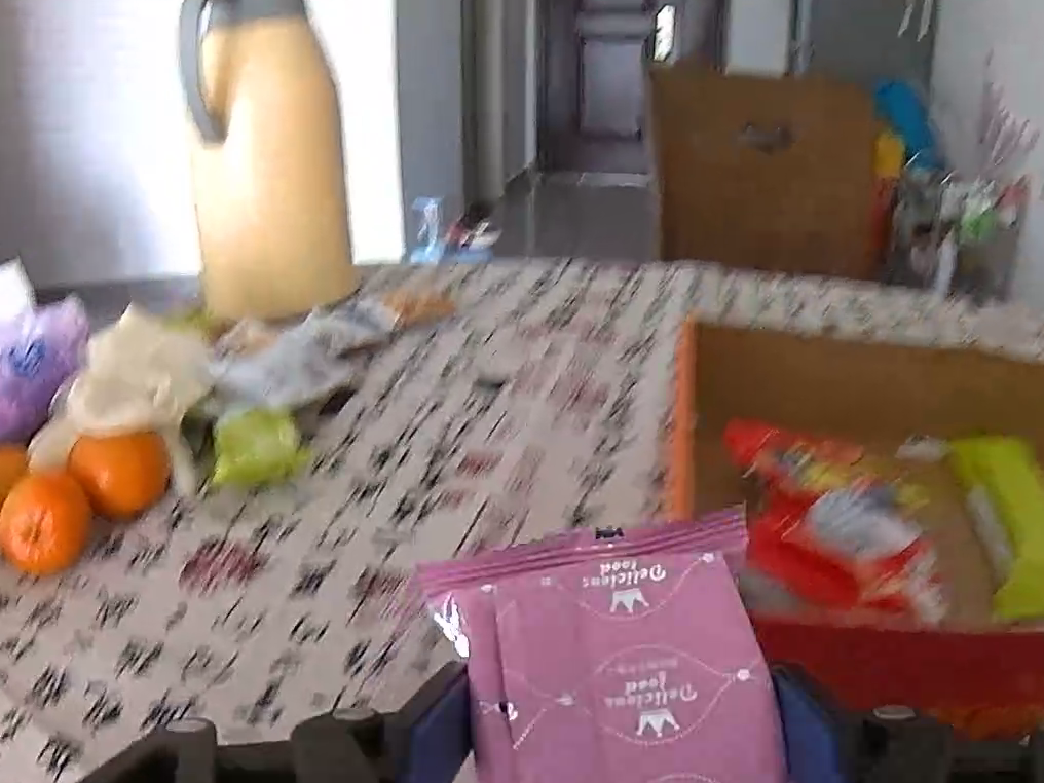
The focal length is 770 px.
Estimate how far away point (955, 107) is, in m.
2.301
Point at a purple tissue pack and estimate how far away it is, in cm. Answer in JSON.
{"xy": [5, 375], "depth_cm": 32.8}
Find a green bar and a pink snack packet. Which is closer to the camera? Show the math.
Green bar: pixel (1033, 534), depth ≈ 31.9 cm
Pink snack packet: pixel (622, 709), depth ≈ 12.9 cm
Compare the depths: 12.9 < 31.9
Closer to the camera: pink snack packet
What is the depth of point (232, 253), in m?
0.531
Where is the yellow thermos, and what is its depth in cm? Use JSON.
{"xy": [267, 144], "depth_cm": 49.4}
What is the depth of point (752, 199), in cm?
112.6
